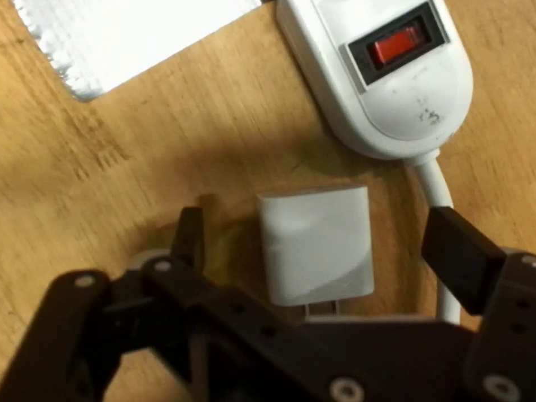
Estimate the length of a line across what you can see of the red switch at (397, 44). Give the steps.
Physical size ~ 2.0 cm
Edges: (372, 58), (423, 30)
Size in pixels = sqrt((423 - 372)**2 + (58 - 30)**2) = 58 px
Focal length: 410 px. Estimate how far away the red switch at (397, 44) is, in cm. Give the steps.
Depth = focal length * physical size / size in pixels = 410 * 2.0 / 58 = 14.1 cm
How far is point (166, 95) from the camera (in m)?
0.17
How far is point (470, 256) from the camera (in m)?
0.14
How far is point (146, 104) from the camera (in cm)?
16.8
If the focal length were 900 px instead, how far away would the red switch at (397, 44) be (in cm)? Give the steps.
Depth = focal length * physical size / size in pixels = 900 * 2.0 / 58 = 31.0 cm
